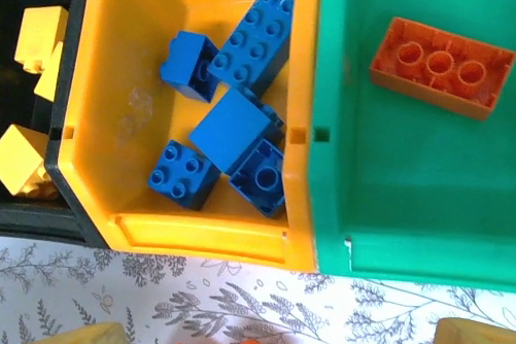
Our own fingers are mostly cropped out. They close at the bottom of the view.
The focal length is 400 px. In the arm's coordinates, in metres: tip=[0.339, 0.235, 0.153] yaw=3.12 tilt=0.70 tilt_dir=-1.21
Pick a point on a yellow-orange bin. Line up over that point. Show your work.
Yellow-orange bin: at (202, 233)
Where the gripper would land: (353, 298)
Gap right in the image ~ -0.069 m
Gap up in the image ~ 0.035 m
Image right, in the arm's axes = (cos(yaw), sin(yaw)) = (cos(3.12), sin(3.12)) = (-1.000, 0.022)
Image up, in the arm's axes = (-sin(yaw), cos(yaw)) = (-0.022, -1.000)
Move = gap right * image right + gap up * image up = -0.069 * (-1.000, 0.022) + 0.035 * (-0.022, -1.000) = (0.068, -0.037) m
Goal = tip + move = (0.339, 0.235) + (0.068, -0.037) = (0.407, 0.198) m
Length of the move = sqrt(0.068**2 + (-0.037)**2) = 0.077 m
Lined up to begin with (within 0.02 m)? 0.077 >= 0.02, so no
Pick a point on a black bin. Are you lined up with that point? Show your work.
Black bin: at (15, 218)
Where the gripper would land: (353, 298)
Gap right in the image ~ -0.199 m
Gap up in the image ~ 0.049 m
Image right, in the arm's axes = (cos(yaw), sin(yaw)) = (cos(3.12), sin(3.12)) = (-1.000, 0.022)
Image up, in the arm's axes = (-sin(yaw), cos(yaw)) = (-0.022, -1.000)
Move = gap right * image right + gap up * image up = -0.199 * (-1.000, 0.022) + 0.049 * (-0.022, -1.000) = (0.198, -0.053) m
Goal = tip + move = (0.339, 0.235) + (0.198, -0.053) = (0.537, 0.182) m
Length of the move = sqrt(0.198**2 + (-0.053)**2) = 0.205 m
Lined up (within 0.02 m)? 0.205 >= 0.02, so no
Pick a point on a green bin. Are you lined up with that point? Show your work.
Green bin: at (438, 176)
Where the gripper would land: (353, 298)
Gap right in the image ~ 0.050 m
Gap up in the image ~ 0.063 m
Image right, in the arm's axes = (cos(yaw), sin(yaw)) = (cos(3.12), sin(3.12)) = (-1.000, 0.022)
Image up, in the arm's axes = (-sin(yaw), cos(yaw)) = (-0.022, -1.000)
Move = gap right * image right + gap up * image up = 0.050 * (-1.000, 0.022) + 0.063 * (-0.022, -1.000) = (-0.051, -0.062) m
Goal = tip + move = (0.339, 0.235) + (-0.051, -0.062) = (0.288, 0.173) m
Length of the move = sqrt((-0.051)**2 + (-0.062)**2) = 0.080 m
Lined up (within 0.02 m)? 0.080 >= 0.02, so no
